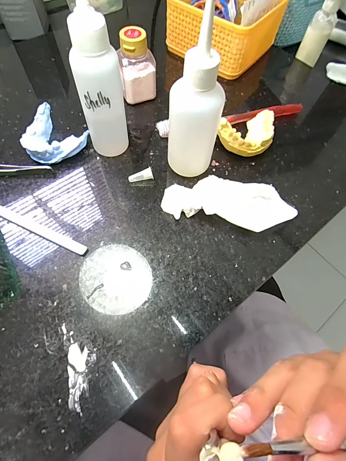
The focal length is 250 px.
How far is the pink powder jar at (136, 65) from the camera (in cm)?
30.0
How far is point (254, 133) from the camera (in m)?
0.277
